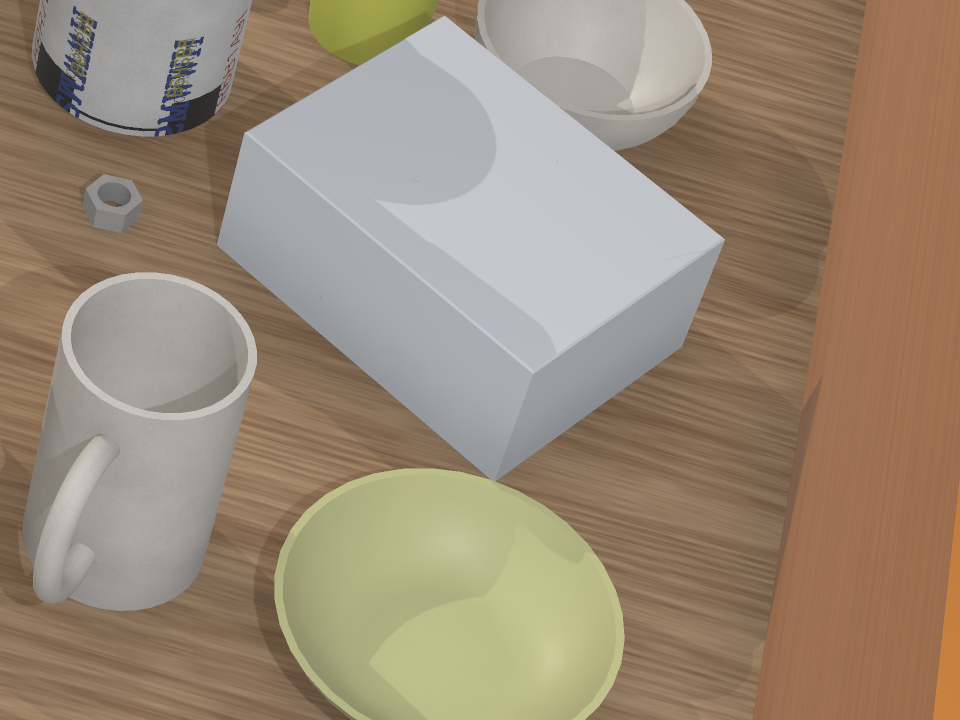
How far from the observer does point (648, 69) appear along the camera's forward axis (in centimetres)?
141.1

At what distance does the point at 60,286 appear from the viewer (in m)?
1.275

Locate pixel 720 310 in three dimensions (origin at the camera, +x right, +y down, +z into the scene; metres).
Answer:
(0.095, -0.020, 1.346)

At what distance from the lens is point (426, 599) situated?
1.209m

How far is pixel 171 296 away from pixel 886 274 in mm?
255

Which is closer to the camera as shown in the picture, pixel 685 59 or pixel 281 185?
pixel 281 185

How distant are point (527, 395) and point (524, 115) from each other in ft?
0.432

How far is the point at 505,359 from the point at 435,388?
0.147 ft

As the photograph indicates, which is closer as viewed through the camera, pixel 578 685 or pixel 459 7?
pixel 578 685

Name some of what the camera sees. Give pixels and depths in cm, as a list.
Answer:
- nut (114, 193): 130.7 cm

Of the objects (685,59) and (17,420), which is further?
(685,59)

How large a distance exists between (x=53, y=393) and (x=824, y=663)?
0.271m

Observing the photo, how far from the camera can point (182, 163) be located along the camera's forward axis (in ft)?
4.371

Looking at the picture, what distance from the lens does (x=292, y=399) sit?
126.3cm

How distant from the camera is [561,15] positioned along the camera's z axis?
141.6cm

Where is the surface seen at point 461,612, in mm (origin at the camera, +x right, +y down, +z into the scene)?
(-7, 90, 1209)

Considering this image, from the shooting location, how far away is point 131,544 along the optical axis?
3.784 ft

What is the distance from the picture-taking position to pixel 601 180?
1.287 m
